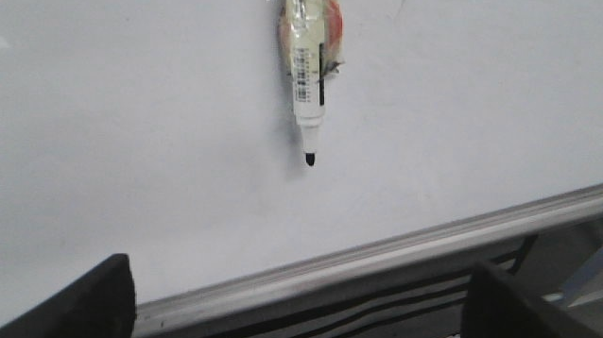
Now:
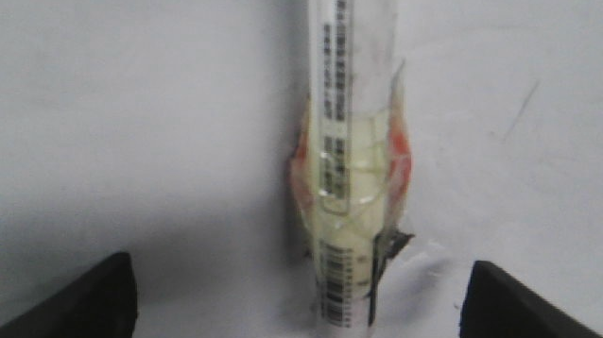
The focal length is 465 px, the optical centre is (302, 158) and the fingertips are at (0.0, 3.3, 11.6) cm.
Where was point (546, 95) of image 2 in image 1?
out of view
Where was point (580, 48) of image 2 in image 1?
out of view
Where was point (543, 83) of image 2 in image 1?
out of view
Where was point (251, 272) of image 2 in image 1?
[258, 98]
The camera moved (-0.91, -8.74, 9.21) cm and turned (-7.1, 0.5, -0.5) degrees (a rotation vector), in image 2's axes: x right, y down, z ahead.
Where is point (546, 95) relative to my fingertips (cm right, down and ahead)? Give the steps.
Match in image 1: out of view, so can't triangulate
Depth by eye ≈ 11.8 cm
Right of the camera = (x - centre x) * depth / focal length = (546 - 302) * 11.8 / 465 = 6.2 cm
Down from the camera = (y - centre y) * depth / focal length = (95 - 158) * 11.8 / 465 = -1.6 cm
From the fingertips = (right, down, depth) - fingertips = (6.2, -1.6, 11.8) - (0.0, 3.3, 11.6) = (6.2, -4.9, 0.2) cm
Between the fingers? no
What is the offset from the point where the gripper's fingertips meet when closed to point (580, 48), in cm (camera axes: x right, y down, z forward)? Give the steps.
Match in image 1: out of view, so can't triangulate
Depth by eye ≈ 11.3 cm
Right of the camera = (x - centre x) * depth / focal length = (580 - 302) * 11.3 / 465 = 6.8 cm
Down from the camera = (y - centre y) * depth / focal length = (48 - 158) * 11.3 / 465 = -2.7 cm
From the fingertips = (right, down, depth) - fingertips = (6.8, -2.7, 11.3) - (0.0, 3.3, 11.6) = (6.8, -6.0, -0.3) cm
Between the fingers? no
